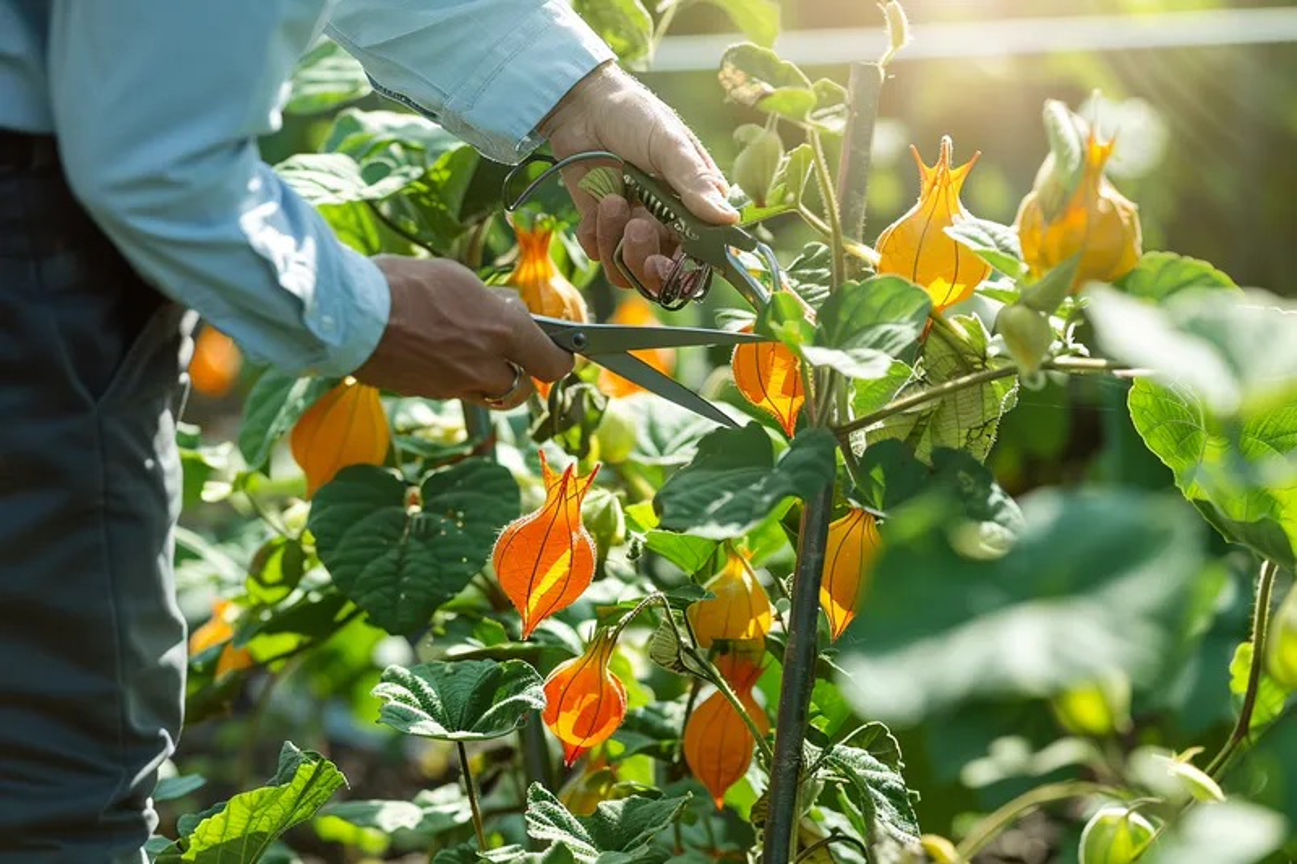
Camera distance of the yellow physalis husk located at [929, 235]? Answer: 133.1 centimeters
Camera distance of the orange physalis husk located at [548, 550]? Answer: 142.6 centimeters
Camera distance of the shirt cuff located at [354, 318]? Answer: 132.4 centimeters
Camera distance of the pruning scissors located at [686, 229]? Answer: 145.8 centimeters
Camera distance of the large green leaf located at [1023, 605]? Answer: 99.7 centimeters
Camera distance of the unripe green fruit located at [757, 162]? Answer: 141.1 centimeters
